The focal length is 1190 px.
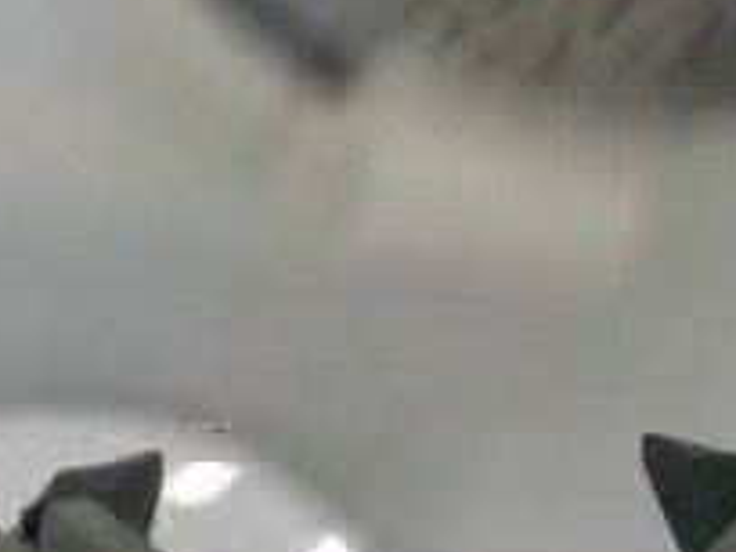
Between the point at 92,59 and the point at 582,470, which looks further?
the point at 582,470

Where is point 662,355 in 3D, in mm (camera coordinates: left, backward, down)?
(-130, -530, 34)

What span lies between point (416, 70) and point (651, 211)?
26.7 cm

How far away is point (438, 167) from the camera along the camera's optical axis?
49.8cm

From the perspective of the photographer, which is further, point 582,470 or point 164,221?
point 582,470

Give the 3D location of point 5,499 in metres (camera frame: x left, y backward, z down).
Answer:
(0.133, -0.441, 0.081)

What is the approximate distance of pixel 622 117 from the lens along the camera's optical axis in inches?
11.48

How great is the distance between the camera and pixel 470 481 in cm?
50.5

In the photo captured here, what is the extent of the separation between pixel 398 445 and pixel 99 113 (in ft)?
0.592

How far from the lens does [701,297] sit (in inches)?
21.06

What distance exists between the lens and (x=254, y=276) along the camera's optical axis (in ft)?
1.563

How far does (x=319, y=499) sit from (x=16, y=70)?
0.205 meters

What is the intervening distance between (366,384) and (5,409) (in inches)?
5.58

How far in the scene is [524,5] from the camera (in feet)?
1.155

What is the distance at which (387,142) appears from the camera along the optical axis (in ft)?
1.610

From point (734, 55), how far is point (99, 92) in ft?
0.773

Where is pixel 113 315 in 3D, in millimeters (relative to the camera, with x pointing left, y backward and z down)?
(98, -461, 15)

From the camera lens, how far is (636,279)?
526mm

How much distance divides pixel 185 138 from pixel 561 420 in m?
0.199

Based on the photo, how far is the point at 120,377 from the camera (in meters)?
0.462
